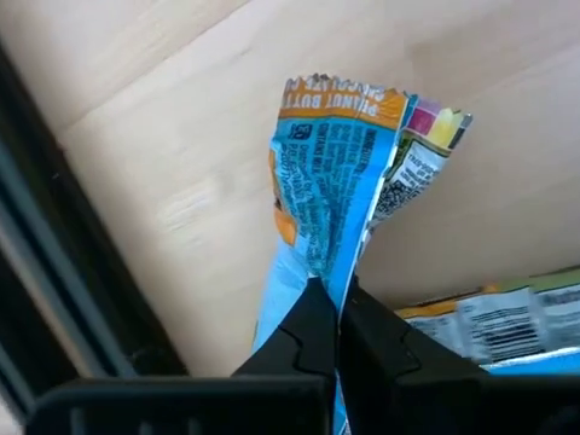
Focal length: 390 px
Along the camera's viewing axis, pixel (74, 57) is 0.118 m out.
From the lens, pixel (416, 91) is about 0.094 m away.
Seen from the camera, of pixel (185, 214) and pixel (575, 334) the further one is pixel (185, 214).
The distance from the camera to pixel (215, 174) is 0.116 m.
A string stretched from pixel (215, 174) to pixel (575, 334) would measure 0.099 m.
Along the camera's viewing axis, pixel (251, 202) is 0.116 m out.
